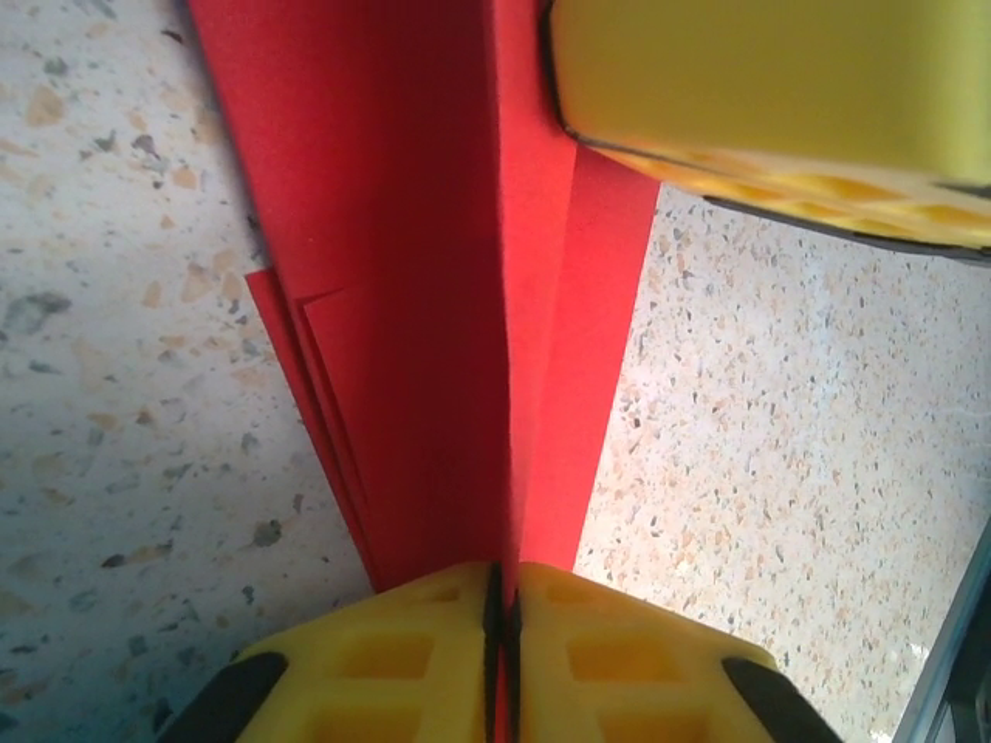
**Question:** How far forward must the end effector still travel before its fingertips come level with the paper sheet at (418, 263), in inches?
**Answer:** That'd be 0.6 in.

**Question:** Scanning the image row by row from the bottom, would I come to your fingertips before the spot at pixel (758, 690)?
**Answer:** Nope.

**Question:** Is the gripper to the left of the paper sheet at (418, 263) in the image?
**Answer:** Nope

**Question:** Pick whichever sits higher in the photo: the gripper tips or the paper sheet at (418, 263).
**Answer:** In the photo, the paper sheet at (418, 263) appears higher than the gripper tips.

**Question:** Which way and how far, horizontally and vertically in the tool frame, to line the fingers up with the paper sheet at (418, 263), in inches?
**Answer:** Move 0.5 in to the left and 1.9 in up.

